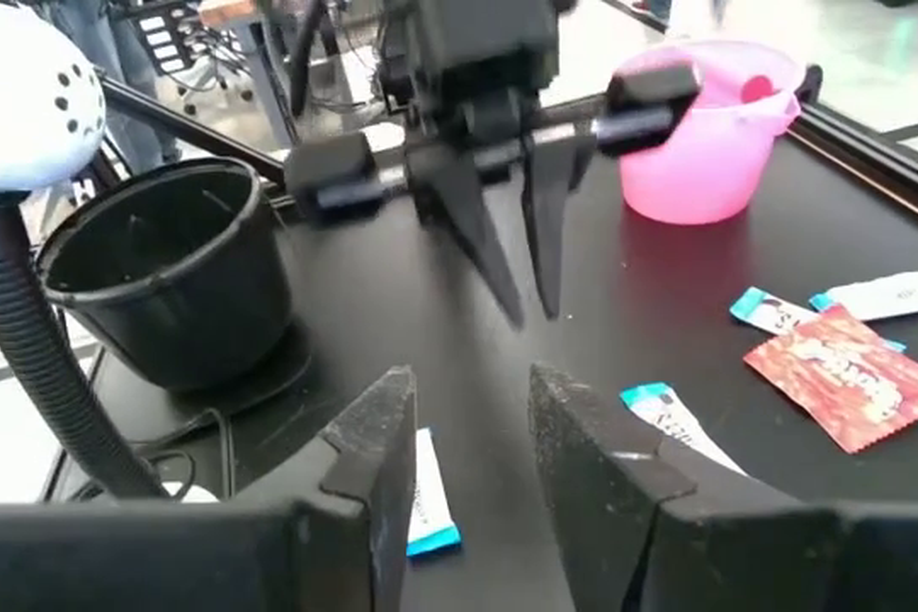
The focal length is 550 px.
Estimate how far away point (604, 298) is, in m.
0.450
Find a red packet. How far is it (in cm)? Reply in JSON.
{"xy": [867, 391], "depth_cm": 33.2}
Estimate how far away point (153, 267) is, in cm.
50.8
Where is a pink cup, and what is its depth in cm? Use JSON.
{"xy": [689, 181], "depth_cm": 46.1}
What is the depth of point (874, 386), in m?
0.333
